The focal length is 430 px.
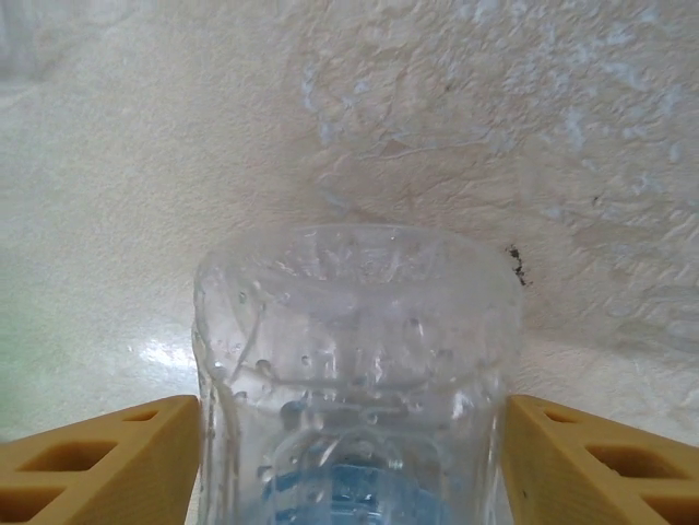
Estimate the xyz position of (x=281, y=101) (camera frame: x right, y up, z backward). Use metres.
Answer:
(-0.017, 0.041, -0.110)

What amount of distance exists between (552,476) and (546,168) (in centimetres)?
6.7

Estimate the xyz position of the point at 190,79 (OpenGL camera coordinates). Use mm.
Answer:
(-41, 48, -113)

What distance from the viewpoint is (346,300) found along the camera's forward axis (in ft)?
0.33

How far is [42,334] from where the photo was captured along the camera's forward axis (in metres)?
0.14

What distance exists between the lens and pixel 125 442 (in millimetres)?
70

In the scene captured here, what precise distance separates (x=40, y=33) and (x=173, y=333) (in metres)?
0.09

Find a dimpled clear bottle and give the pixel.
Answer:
[355, 361]

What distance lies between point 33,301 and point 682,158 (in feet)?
0.61

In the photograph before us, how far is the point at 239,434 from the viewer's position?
90 mm

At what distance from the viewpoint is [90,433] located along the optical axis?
7.3cm

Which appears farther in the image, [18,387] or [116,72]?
[18,387]

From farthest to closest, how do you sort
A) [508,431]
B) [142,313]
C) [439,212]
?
[142,313]
[439,212]
[508,431]

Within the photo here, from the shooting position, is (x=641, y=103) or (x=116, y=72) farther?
(x=116, y=72)

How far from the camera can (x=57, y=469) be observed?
0.07 metres

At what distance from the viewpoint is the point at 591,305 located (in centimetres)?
10.7

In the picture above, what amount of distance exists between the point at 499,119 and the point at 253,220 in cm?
6.8

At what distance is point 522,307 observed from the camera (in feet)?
0.36
